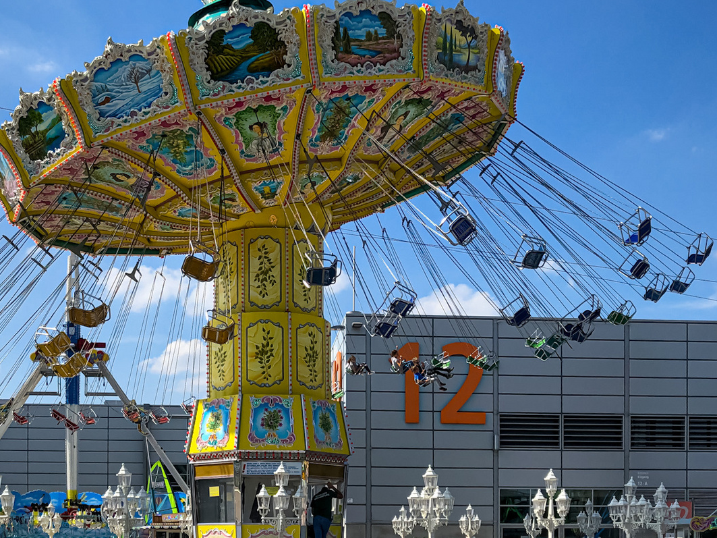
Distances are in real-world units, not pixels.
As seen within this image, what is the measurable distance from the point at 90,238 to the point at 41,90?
7033mm

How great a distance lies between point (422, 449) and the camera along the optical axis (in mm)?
37424

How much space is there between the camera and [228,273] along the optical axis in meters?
21.6

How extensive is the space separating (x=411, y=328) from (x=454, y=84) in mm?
21610

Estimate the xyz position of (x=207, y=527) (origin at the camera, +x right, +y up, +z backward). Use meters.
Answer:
(-2.96, -5.07, -20.26)

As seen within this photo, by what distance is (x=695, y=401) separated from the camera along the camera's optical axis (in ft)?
127

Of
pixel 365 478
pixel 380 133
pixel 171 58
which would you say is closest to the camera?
pixel 171 58

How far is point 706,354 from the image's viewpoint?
39.0m

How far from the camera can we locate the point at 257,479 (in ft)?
65.3

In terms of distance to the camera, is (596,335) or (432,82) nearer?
(432,82)

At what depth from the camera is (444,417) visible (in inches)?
1475

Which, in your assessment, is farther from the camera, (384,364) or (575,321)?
(384,364)

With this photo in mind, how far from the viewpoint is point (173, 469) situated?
4049 cm

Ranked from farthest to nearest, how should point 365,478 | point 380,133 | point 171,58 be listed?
point 365,478
point 380,133
point 171,58

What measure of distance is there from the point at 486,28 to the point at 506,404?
22359 millimetres

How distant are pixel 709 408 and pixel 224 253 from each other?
23648 millimetres

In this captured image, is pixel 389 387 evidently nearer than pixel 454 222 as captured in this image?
No

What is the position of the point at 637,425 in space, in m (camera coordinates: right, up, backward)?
(10.16, -5.71, -38.54)

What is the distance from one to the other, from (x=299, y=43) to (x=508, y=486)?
25.3 metres

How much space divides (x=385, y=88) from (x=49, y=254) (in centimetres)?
854

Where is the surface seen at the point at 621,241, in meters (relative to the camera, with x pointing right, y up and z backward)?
(4.86, 0.51, -19.68)

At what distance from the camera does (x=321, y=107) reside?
1779 cm

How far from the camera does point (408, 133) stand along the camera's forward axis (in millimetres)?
19707
